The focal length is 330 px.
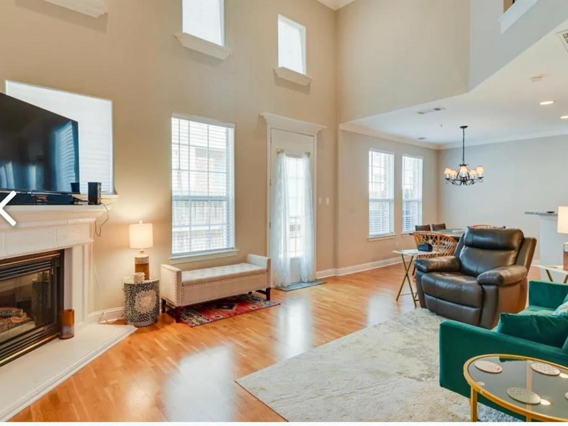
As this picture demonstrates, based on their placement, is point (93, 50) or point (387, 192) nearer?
point (93, 50)

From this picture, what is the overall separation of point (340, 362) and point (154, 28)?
4261 mm

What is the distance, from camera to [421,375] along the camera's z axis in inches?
99.5

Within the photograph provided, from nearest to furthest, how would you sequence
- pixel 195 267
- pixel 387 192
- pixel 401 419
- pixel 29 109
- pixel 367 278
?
pixel 401 419, pixel 29 109, pixel 195 267, pixel 367 278, pixel 387 192

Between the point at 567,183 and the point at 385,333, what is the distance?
5769 millimetres

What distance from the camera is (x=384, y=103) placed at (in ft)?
17.7

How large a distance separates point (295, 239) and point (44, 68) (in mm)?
3903

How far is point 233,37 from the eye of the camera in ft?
15.7

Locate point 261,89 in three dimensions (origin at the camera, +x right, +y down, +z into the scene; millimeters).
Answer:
(-342, -1901, 5122)

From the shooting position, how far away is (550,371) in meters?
1.60

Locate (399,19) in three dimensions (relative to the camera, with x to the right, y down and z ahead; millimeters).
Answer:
(1840, -3062, 5217)

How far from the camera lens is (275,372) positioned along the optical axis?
2.63 meters

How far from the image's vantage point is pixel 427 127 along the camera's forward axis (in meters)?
6.38

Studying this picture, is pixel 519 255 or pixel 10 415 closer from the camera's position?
pixel 10 415

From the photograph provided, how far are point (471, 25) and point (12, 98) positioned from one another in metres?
5.09

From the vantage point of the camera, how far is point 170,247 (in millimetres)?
4288

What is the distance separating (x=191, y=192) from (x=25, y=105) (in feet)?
6.49

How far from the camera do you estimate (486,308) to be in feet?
11.0

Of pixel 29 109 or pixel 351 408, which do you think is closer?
pixel 351 408

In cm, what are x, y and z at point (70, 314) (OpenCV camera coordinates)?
(-205, 98, 326)

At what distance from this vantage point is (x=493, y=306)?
10.8 ft

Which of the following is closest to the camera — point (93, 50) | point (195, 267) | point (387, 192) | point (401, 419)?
point (401, 419)

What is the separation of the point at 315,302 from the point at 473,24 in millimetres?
4171
